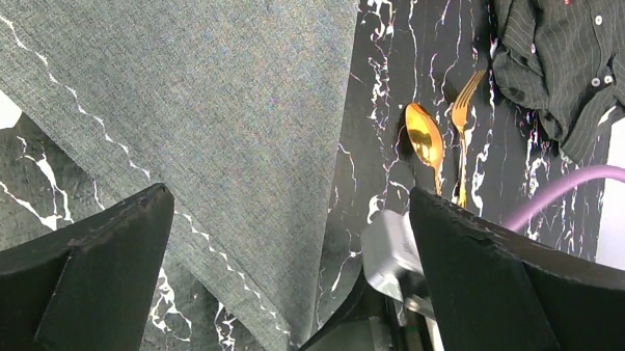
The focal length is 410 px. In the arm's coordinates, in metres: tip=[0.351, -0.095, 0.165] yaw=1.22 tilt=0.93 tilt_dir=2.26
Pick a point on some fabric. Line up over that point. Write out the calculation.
Fabric: at (168, 27)
Spot straight below the gripper: (168, 149)
Error right in the image ≈ 0.000 m
Error up in the image ≈ 0.081 m
Image right, in the arm's axes = (cos(yaw), sin(yaw)) = (cos(1.22), sin(1.22)) = (0.344, 0.939)
Image up, in the arm's axes = (-sin(yaw), cos(yaw)) = (-0.939, 0.344)
Move = error right × image right + error up × image up = 0.000 × (0.344, 0.939) + 0.081 × (-0.939, 0.344) = (-0.076, 0.028) m
Target = tip + move = (0.351, -0.095) + (-0.076, 0.028) = (0.275, -0.067) m
Length of the move = √((-0.076)² + 0.028²) = 0.081 m
Lined up to begin with (within 0.02 m)? 0.081 ≥ 0.02, so no
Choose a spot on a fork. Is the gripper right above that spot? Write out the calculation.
Fork: at (459, 113)
Spot straight below the gripper: (168, 149)
Error right in the image ≈ 0.322 m
Error up in the image ≈ 0.021 m
Image right, in the arm's axes = (cos(yaw), sin(yaw)) = (cos(1.22), sin(1.22)) = (0.344, 0.939)
Image up, in the arm's axes = (-sin(yaw), cos(yaw)) = (-0.939, 0.344)
Move = error right × image right + error up × image up = 0.322 × (0.344, 0.939) + 0.021 × (-0.939, 0.344) = (0.091, 0.310) m
Target = tip + move = (0.351, -0.095) + (0.091, 0.310) = (0.442, 0.215) m
Length of the move = √(0.091² + 0.310²) = 0.323 m
Lined up (within 0.02 m)? 0.323 ≥ 0.02, so no
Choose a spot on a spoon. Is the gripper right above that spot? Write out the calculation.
Spoon: at (425, 136)
Spot straight below the gripper: (168, 149)
Error right in the image ≈ 0.255 m
Error up in the image ≈ -0.001 m
Image right, in the arm's axes = (cos(yaw), sin(yaw)) = (cos(1.22), sin(1.22)) = (0.344, 0.939)
Image up, in the arm's axes = (-sin(yaw), cos(yaw)) = (-0.939, 0.344)
Move = error right × image right + error up × image up = 0.255 × (0.344, 0.939) + (-0.001) × (-0.939, 0.344) = (0.089, 0.239) m
Target = tip + move = (0.351, -0.095) + (0.089, 0.239) = (0.440, 0.144) m
Length of the move = √(0.089² + 0.239²) = 0.255 m
Lined up (within 0.02 m)? 0.255 ≥ 0.02, so no
